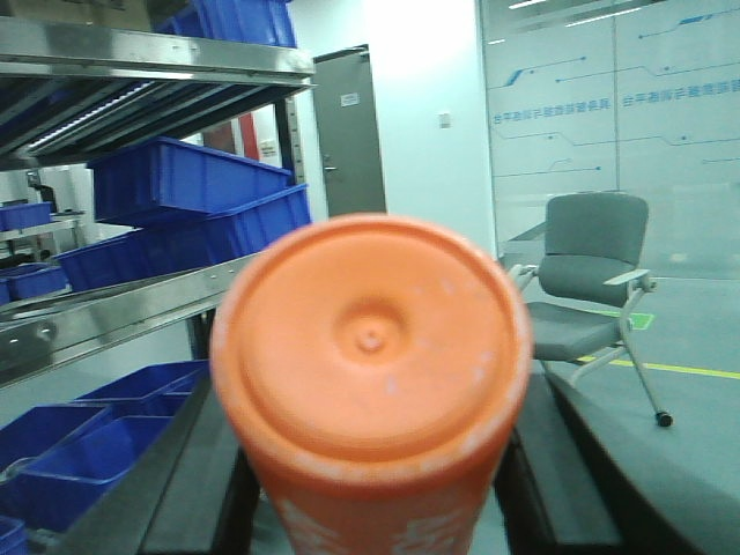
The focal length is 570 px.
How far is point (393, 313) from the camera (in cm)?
8.2
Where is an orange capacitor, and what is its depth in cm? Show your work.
Location: (371, 343)
Edges: (214, 385), (525, 385)
Span in pixels = 525 − 214 = 311 px
Actual span ≈ 4.2 cm
Depth = focal length × actual span / span in pixels = 570 × 4.2 / 311 = 7.7 cm
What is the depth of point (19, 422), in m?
1.937
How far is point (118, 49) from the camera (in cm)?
107.9
